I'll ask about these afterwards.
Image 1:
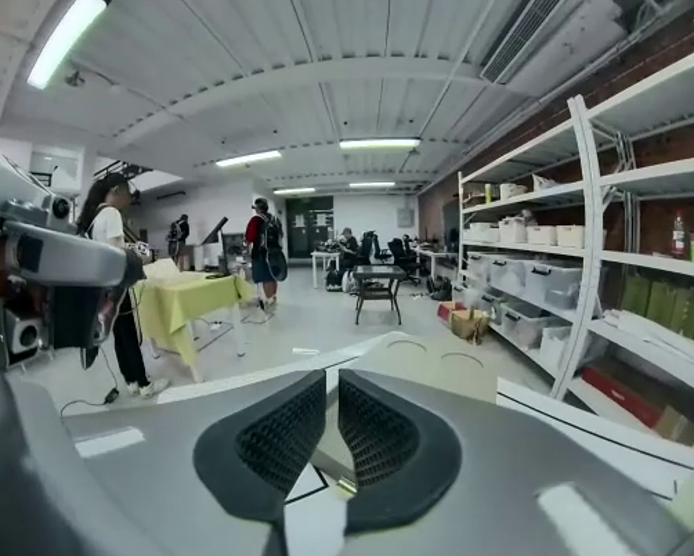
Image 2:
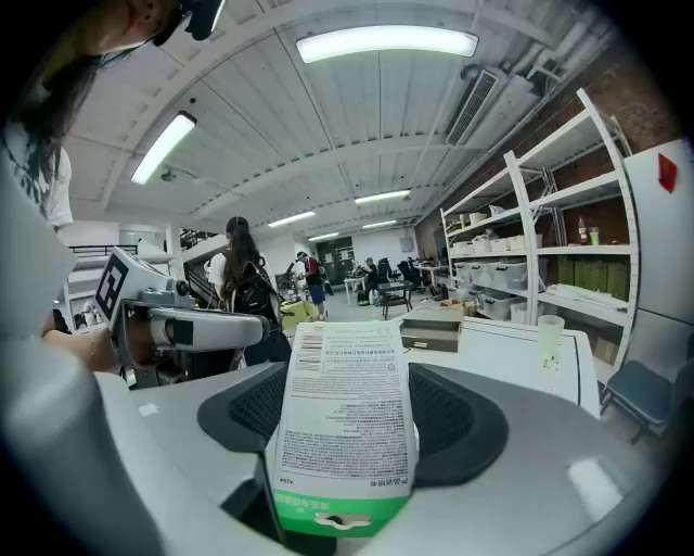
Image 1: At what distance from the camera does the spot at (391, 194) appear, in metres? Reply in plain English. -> From the lens, the spot at (391, 194) is about 5.03m away.
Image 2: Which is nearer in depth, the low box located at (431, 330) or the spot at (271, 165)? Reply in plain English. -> For the low box located at (431, 330) versus the spot at (271, 165), closer to the camera is the low box located at (431, 330).
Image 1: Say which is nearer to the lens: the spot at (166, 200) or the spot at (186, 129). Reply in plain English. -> Of the spot at (166, 200) and the spot at (186, 129), the lower depth value goes to the spot at (186, 129).
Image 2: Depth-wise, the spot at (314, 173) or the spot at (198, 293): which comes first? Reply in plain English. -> The nearer to the camera, of the spot at (314, 173) and the spot at (198, 293), is the spot at (314, 173).
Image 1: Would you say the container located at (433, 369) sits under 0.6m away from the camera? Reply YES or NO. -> YES
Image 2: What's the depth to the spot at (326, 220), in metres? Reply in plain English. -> The spot at (326, 220) sits 4.98m from the camera.
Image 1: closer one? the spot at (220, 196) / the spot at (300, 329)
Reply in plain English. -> Between the spot at (220, 196) and the spot at (300, 329), the one that comes first in depth is the spot at (300, 329).
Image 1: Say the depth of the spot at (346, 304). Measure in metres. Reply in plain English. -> The distance from the camera to the spot at (346, 304) is 3.27m.
